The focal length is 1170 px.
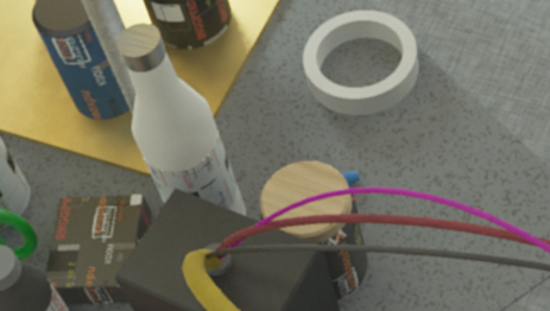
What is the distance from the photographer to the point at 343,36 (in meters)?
1.056

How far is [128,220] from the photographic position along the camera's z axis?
0.955m

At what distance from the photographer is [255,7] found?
3.593 feet

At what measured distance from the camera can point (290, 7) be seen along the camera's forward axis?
1.098 meters

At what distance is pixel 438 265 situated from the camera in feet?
3.010

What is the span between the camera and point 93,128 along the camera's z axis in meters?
1.045

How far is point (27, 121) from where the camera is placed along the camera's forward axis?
106.3 centimetres
